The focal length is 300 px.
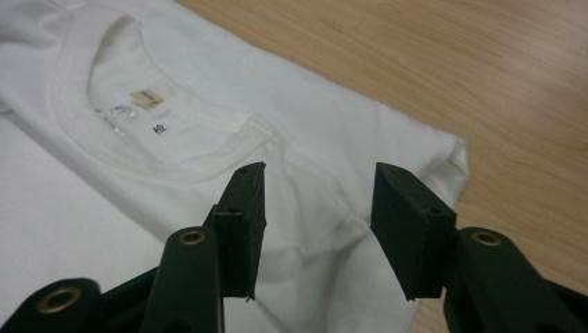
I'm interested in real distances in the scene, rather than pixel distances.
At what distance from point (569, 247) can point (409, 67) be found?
5.90 inches

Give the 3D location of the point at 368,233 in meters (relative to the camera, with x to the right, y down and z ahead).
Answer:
(0.036, 0.033, 0.147)

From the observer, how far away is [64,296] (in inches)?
2.08

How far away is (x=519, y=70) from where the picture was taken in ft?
0.797

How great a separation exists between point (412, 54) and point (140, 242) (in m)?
0.227

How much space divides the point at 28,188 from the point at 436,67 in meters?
0.270

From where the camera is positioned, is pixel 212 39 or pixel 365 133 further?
pixel 212 39

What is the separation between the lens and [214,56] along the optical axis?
0.206m

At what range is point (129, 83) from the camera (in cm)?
18.5

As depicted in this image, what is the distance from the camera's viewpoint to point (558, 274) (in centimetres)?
15.8

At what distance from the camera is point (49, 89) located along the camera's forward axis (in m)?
0.171

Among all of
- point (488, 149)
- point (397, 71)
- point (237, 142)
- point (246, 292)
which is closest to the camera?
point (246, 292)

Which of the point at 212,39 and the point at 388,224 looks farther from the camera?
the point at 212,39

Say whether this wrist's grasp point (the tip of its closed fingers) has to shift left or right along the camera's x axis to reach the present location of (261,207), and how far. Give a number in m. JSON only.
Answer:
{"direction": "left", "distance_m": 0.018}

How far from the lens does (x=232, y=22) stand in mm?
230

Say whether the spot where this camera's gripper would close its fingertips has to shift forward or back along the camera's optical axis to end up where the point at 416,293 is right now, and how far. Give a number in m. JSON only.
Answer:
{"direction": "back", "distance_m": 0.039}

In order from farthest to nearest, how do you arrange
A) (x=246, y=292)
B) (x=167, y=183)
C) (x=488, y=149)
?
1. (x=488, y=149)
2. (x=167, y=183)
3. (x=246, y=292)

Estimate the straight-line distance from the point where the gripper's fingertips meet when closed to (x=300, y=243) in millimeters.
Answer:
38

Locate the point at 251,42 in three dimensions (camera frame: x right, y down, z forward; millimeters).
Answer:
(-31, -91, 222)

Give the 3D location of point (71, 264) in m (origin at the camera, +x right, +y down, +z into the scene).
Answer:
(-0.099, 0.044, 0.133)

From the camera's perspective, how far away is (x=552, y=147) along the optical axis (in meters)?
0.204

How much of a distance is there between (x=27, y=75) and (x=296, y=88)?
0.159 meters

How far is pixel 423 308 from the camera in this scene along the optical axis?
141 mm

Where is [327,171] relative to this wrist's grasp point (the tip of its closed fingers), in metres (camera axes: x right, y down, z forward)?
(0.010, -0.004, 0.050)

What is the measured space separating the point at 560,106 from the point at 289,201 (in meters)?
0.228

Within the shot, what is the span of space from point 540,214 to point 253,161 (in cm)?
17.0

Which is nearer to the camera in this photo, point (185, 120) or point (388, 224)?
point (388, 224)
